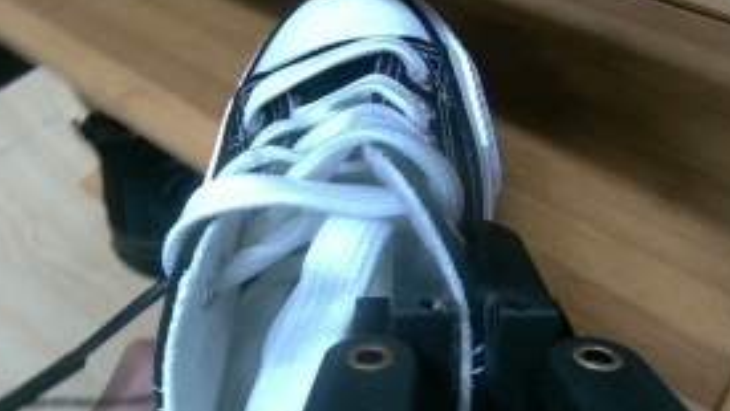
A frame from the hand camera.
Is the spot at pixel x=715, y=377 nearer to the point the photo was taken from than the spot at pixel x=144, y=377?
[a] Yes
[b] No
[a]
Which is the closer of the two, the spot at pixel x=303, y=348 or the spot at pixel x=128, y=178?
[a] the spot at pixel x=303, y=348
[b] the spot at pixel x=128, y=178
[a]
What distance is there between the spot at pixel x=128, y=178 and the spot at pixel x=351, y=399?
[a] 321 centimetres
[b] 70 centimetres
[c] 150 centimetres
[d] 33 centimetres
[d]
